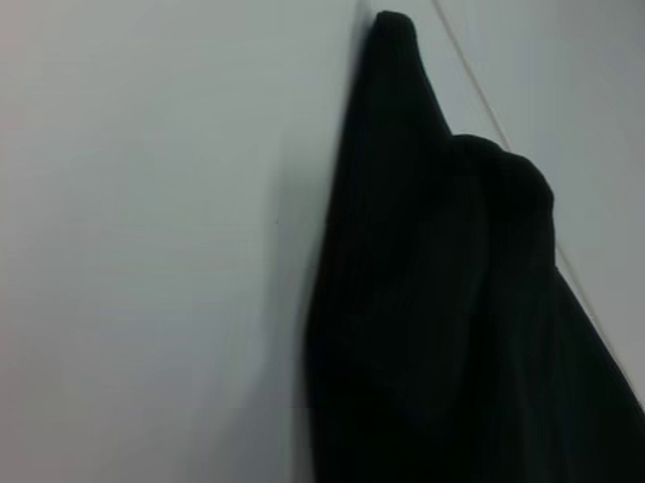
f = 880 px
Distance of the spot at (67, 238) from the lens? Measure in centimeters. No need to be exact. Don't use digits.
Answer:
fifteen centimetres
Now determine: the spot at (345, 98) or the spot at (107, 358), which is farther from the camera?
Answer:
the spot at (345, 98)
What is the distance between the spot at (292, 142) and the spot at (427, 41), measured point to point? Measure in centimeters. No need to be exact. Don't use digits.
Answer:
thirteen centimetres
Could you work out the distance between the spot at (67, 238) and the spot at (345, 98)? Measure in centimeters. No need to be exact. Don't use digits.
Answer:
thirteen centimetres
